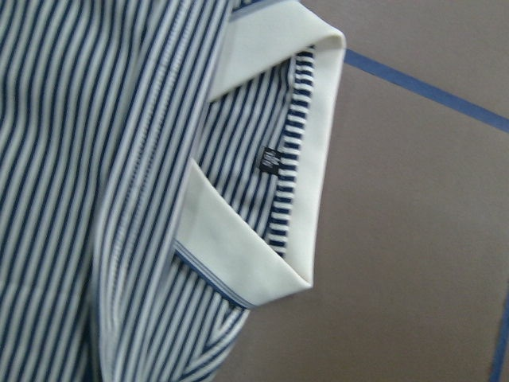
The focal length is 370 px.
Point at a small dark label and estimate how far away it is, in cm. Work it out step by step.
Pixel: (271, 157)
Opposite edges: (267, 172), (273, 149)
Apparent size = sqrt((273 - 267)**2 + (172 - 149)**2) = 24 px
Real size ~ 1.4 cm
Depth = focal length * real size / apparent size = 370 * 1.4 / 24 = 21.6 cm
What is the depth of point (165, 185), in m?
0.205
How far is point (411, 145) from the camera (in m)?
0.258
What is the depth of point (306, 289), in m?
0.224
